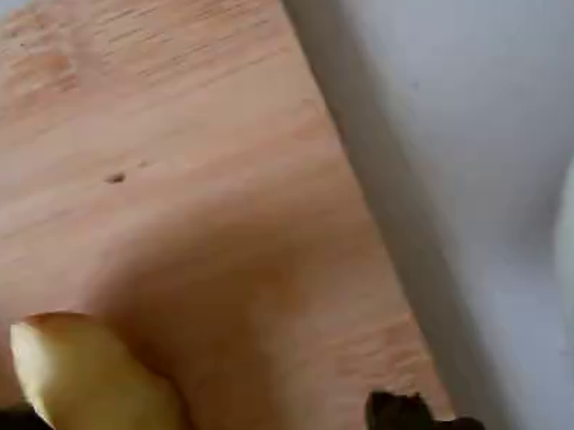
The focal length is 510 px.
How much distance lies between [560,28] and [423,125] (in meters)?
0.031

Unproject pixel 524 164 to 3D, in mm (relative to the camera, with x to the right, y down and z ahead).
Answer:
(48, -10, 108)

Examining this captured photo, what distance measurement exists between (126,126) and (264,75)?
29 mm

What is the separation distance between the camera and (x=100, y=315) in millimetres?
105

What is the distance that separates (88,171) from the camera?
0.330ft

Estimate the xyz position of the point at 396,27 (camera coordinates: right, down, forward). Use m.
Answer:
(0.022, -0.038, 0.104)

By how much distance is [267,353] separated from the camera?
107 mm

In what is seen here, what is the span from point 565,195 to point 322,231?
49mm

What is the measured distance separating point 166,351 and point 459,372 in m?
0.063

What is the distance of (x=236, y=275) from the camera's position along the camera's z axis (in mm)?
104

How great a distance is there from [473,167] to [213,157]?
53mm

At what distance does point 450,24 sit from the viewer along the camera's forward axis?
104 millimetres

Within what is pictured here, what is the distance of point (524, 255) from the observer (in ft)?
0.364

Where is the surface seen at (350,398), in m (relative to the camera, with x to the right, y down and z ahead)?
(0.013, 0.038, 0.109)

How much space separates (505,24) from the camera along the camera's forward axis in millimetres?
104

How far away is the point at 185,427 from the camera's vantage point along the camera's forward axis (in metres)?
0.104

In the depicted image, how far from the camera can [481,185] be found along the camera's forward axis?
109mm

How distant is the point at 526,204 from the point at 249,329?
0.062m
